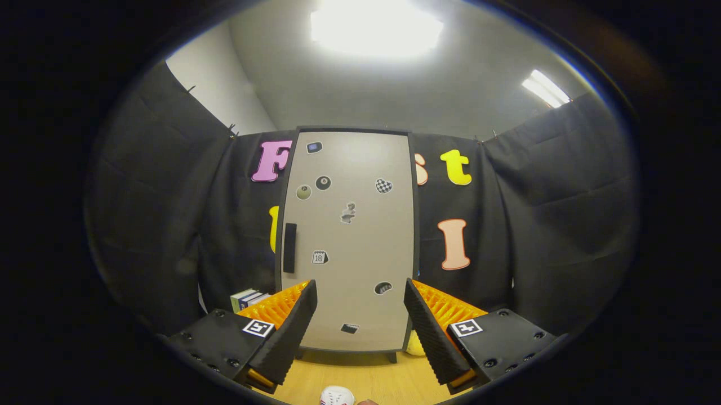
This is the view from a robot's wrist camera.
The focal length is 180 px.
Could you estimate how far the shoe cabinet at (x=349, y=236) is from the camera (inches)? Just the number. 18.3
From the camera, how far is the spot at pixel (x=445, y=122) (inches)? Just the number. 75.1
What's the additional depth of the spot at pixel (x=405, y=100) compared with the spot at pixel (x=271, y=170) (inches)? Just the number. 29.8
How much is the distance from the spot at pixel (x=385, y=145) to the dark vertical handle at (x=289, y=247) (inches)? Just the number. 16.9
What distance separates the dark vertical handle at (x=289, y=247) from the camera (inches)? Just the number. 16.8
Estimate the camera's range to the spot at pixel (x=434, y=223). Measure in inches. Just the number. 34.6
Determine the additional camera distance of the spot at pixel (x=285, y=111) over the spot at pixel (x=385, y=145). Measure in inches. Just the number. 57.7
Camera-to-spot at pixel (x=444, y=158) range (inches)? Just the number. 38.4
